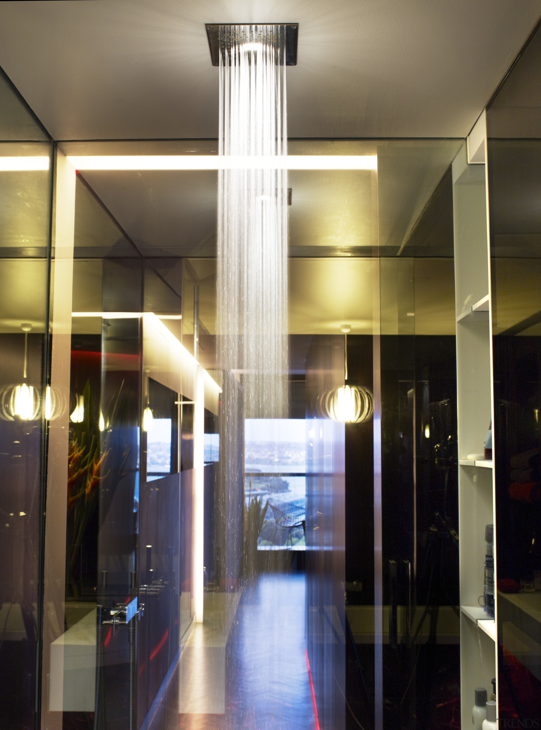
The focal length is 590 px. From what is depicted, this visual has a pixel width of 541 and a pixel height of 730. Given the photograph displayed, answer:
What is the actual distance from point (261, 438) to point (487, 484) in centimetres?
79

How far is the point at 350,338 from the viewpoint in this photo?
207 centimetres

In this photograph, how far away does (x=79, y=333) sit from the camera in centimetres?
214

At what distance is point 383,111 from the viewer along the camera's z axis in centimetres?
197

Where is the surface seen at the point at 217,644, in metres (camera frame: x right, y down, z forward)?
(-0.18, 0.94, 1.97)

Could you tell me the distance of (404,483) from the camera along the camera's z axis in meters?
2.03

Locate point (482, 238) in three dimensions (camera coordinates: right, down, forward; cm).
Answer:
(75, -44, 206)

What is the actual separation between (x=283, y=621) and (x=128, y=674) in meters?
0.56

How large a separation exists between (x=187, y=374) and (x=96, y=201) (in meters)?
0.73

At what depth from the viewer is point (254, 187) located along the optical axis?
6.55 ft

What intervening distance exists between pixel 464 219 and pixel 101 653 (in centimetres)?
197

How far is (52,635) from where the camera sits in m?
2.02

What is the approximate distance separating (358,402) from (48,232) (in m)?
1.25

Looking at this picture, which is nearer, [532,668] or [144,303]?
[532,668]

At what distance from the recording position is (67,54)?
1.69 m

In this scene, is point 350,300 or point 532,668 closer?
point 532,668

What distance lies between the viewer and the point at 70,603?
203 centimetres

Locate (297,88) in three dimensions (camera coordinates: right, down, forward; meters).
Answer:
(0.08, -0.87, 1.84)

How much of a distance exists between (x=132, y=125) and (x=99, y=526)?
1395mm

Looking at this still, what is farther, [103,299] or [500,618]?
[103,299]

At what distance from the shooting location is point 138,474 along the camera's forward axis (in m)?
2.06
